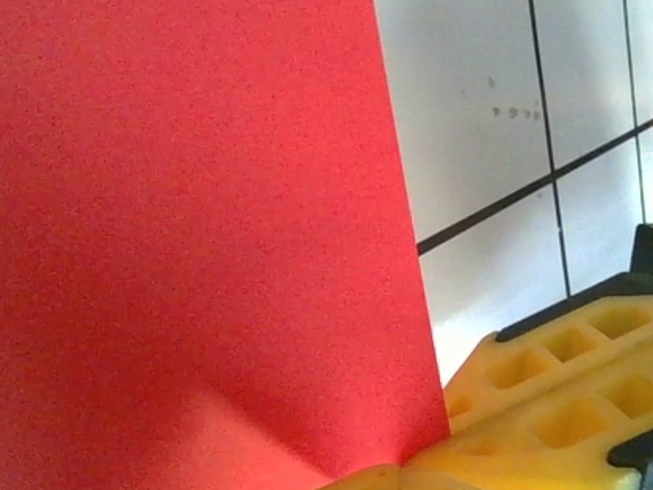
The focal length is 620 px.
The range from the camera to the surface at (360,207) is 3.7 in.
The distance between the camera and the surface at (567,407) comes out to 4.0 in.
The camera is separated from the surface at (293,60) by 3.4 in.
